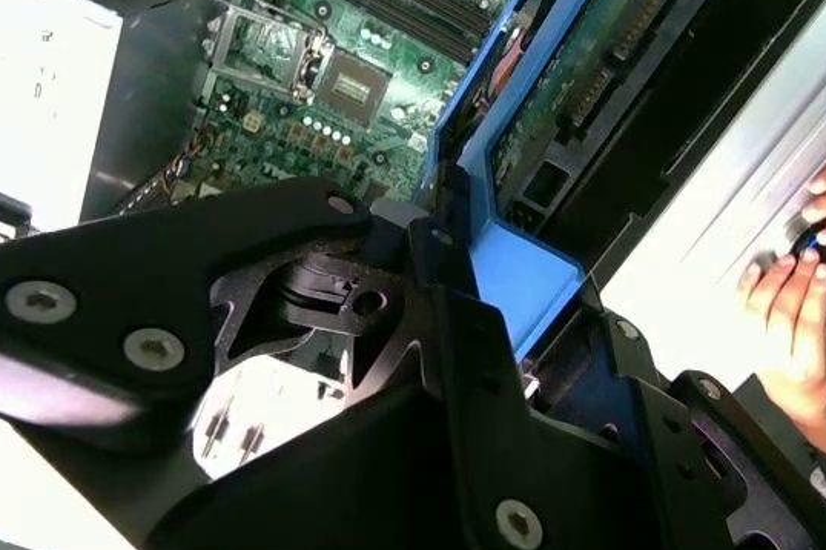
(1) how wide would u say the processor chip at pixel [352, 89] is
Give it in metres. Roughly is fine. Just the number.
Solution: 0.04
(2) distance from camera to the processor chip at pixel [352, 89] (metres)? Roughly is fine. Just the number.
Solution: 0.42
